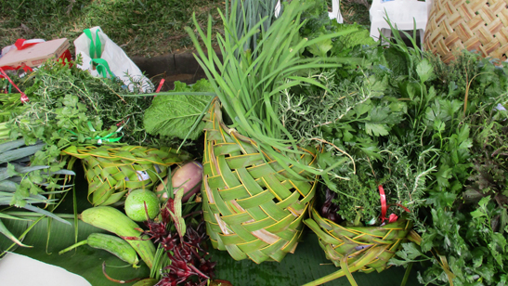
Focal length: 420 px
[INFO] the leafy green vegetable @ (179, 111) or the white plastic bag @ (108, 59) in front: The leafy green vegetable.
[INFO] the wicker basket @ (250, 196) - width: 23 cm.
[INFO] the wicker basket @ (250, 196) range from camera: 76 cm.
